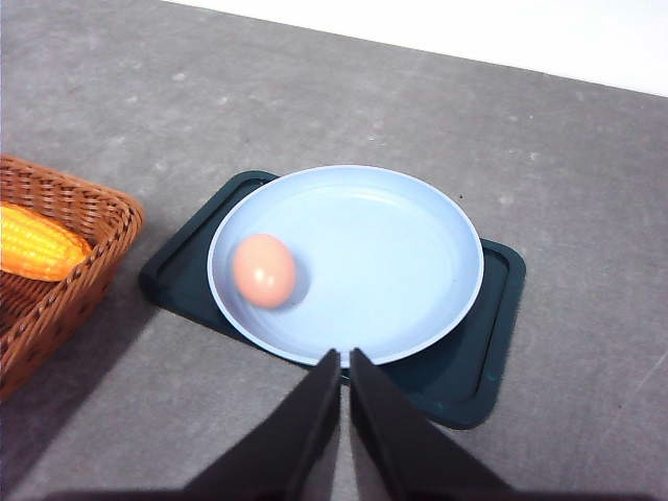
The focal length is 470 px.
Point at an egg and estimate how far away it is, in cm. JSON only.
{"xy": [263, 269], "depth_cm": 31.9}
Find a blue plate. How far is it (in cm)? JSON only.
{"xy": [418, 260], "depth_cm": 36.8}
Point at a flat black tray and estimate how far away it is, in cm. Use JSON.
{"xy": [480, 354], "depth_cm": 32.2}
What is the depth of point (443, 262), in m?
0.362
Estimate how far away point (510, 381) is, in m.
0.313
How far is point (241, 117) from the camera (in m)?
0.528
